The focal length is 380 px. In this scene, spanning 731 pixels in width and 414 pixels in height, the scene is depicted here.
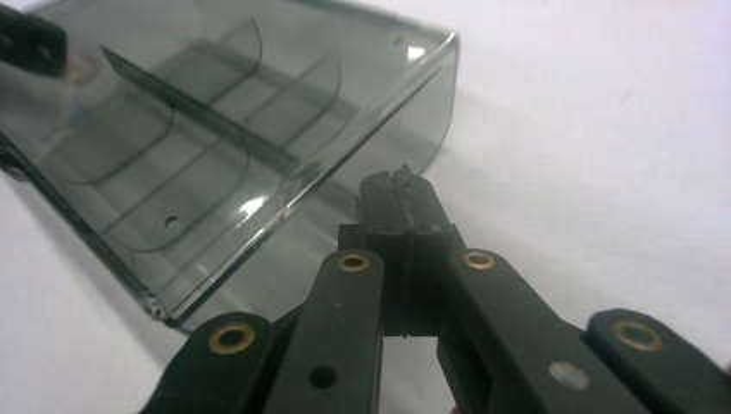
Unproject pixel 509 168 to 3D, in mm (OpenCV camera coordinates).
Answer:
(61, -16, 159)

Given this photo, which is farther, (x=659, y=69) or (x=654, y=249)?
(x=659, y=69)

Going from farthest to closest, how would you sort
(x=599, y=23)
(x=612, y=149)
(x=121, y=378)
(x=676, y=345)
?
(x=599, y=23), (x=612, y=149), (x=121, y=378), (x=676, y=345)

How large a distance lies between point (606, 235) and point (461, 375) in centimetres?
9.9

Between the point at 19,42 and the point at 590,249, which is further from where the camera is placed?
the point at 19,42

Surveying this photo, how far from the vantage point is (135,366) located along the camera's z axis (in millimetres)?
125

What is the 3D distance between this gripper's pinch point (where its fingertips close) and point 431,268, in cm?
3.8

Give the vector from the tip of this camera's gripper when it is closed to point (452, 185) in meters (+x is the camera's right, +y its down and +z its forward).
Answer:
(0.028, -0.015, 0.044)

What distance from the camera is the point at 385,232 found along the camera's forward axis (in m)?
0.075

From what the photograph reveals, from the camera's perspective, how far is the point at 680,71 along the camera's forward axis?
18.4 centimetres

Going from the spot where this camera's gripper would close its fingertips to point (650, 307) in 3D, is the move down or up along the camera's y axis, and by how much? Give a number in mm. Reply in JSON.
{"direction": "down", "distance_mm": 26}

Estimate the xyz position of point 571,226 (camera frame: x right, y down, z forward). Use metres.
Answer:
(0.077, 0.008, 0.139)

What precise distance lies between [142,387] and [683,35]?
0.298m

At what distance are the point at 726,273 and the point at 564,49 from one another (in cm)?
13.7

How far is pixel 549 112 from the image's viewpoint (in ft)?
0.578

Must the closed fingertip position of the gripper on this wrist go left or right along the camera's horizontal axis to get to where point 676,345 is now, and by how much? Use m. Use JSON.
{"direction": "right", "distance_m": 0.035}

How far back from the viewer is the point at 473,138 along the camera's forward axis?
171 mm

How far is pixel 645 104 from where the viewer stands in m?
0.173

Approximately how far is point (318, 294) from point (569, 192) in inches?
4.92

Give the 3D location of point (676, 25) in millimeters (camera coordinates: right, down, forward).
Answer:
(173, -101, 207)

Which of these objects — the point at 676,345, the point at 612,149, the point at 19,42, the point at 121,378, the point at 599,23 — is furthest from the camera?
the point at 599,23

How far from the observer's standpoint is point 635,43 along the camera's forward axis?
20.1 centimetres

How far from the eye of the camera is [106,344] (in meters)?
0.130

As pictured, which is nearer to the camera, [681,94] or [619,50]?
[681,94]

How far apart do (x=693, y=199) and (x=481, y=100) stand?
9.5 centimetres

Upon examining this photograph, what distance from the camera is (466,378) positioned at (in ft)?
0.215

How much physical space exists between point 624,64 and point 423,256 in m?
0.189
